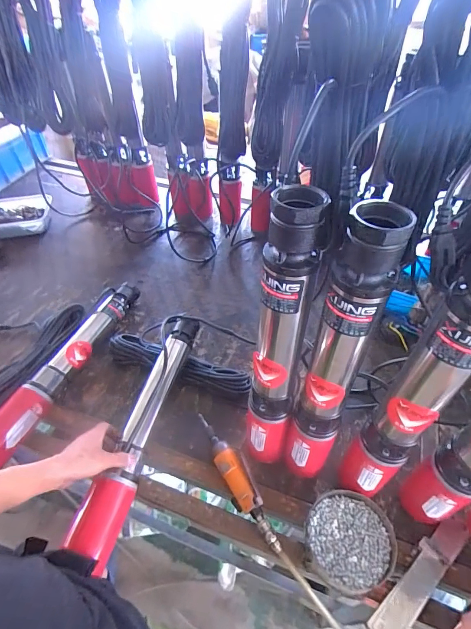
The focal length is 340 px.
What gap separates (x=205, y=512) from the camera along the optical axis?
24.37 inches

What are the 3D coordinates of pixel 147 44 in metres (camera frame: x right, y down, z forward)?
(-0.220, -0.674, 0.860)

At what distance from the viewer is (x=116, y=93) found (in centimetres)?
100.3

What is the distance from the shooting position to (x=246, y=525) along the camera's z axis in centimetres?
60.2

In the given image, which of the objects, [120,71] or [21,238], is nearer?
[120,71]

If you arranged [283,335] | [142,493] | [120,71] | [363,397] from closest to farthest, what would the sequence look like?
[283,335] < [142,493] < [363,397] < [120,71]

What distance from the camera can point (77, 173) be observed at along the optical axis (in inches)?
60.69

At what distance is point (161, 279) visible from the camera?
3.491 ft

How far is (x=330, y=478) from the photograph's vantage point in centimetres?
65.2

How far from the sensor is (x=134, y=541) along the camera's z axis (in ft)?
4.224

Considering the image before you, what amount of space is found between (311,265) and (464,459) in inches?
13.89

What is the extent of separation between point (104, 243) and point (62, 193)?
0.461 meters

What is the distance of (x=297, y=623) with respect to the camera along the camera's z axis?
45.30 inches

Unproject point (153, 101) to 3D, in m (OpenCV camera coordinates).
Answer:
(-0.206, -0.533, 0.864)

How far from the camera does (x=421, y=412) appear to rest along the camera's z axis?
16.30 inches

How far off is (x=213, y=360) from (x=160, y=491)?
30.9 centimetres

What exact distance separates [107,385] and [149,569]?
0.852 meters

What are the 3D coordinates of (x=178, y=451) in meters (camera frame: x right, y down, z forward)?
(-0.115, 0.274, 0.691)

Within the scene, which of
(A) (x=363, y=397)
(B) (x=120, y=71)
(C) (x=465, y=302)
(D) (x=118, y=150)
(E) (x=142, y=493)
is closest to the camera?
(C) (x=465, y=302)

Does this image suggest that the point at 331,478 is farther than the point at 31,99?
No

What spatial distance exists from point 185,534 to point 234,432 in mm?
667

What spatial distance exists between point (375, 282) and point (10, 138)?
168.2 centimetres
